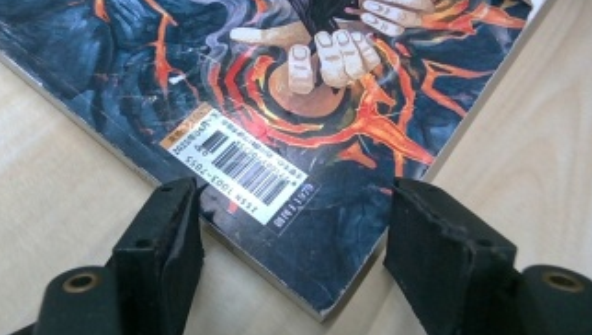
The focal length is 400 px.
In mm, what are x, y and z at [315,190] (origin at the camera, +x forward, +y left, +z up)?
(110, -5, -6)

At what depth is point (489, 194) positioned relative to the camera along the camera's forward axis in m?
0.13

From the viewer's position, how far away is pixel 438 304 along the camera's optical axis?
0.240 ft

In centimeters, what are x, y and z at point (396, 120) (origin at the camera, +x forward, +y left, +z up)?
(12.5, -3.0, 1.4)

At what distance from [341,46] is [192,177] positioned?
0.07 metres

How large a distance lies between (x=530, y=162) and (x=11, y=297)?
15.6cm

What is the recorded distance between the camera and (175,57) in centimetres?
12.9

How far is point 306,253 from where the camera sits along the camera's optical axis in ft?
0.33

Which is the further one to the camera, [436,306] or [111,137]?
[111,137]

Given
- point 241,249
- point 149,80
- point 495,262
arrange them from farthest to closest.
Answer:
point 149,80 → point 241,249 → point 495,262

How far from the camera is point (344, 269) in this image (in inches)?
3.93

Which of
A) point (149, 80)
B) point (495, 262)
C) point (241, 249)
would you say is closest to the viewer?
point (495, 262)

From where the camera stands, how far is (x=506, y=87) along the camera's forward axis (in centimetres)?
15.1

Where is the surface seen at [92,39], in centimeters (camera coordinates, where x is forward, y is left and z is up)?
(12.9, 6.8, 4.3)

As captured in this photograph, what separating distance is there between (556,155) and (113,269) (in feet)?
0.46

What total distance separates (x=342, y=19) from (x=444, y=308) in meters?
0.11

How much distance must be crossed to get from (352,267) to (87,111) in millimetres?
88

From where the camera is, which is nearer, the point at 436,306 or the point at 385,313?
the point at 436,306

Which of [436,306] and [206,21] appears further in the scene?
[206,21]

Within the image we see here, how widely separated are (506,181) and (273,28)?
0.09m

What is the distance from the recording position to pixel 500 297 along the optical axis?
0.07 m

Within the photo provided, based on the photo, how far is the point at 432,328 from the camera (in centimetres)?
7.5

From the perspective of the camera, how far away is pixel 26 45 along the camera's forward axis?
0.12 metres
